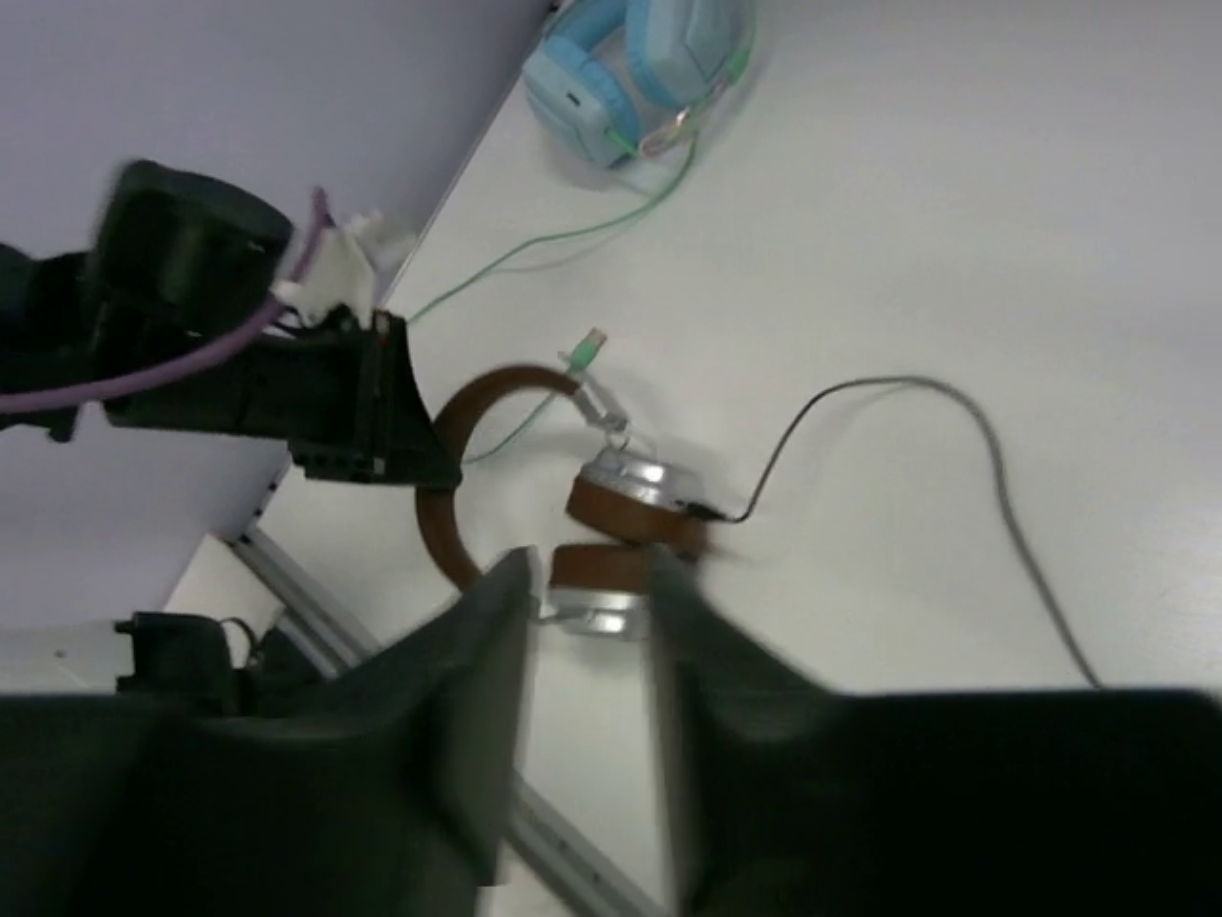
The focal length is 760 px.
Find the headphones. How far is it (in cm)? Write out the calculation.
Location: (617, 104)
Endpoints: (526, 83), (732, 83)
Size in pixels = 732 - 526 = 206 px
Physical size ~ 15.8 cm
Depth = focal length * physical size / size in pixels = 760 * 15.8 / 206 = 58.3 cm
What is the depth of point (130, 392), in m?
0.329
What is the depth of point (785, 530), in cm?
41.6
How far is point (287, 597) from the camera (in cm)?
65.6
